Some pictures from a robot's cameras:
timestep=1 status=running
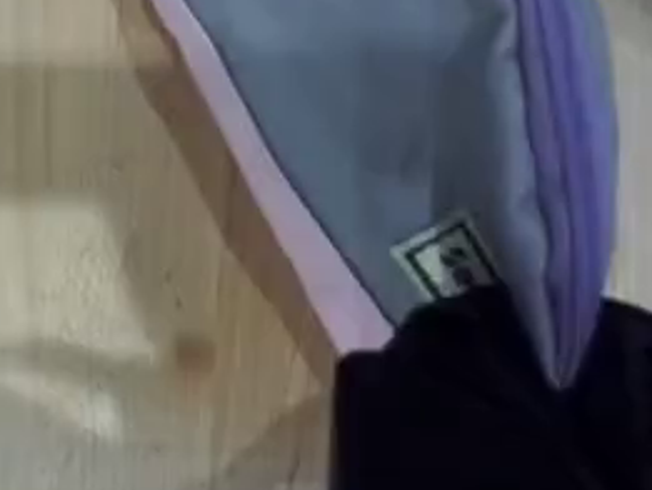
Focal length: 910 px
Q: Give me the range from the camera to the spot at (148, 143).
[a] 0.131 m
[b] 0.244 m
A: b
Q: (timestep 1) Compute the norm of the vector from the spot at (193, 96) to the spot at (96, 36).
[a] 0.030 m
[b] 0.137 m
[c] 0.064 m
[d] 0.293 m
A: a
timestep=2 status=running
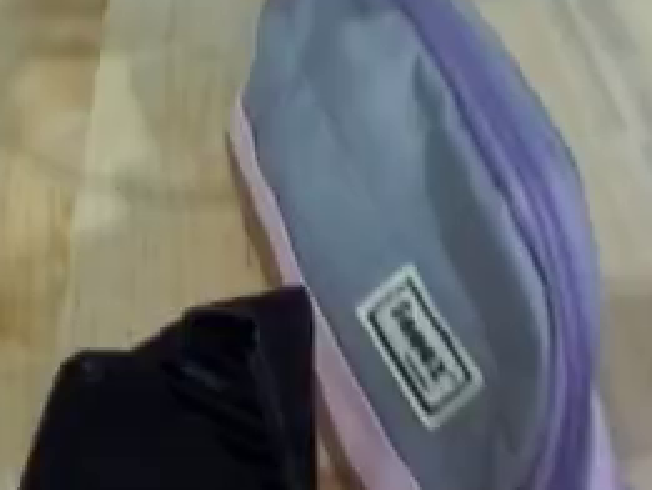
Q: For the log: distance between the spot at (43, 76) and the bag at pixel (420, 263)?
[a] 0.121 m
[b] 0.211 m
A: b
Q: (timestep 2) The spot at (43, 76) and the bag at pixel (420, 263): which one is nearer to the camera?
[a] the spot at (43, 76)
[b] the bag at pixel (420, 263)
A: b
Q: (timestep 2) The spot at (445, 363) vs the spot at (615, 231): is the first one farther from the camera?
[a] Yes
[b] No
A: b
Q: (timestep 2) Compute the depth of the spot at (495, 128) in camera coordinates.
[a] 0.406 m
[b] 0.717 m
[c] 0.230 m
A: c
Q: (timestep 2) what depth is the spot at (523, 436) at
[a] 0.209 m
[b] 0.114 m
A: a
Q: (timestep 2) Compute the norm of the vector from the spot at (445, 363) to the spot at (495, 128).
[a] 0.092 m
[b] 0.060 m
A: b
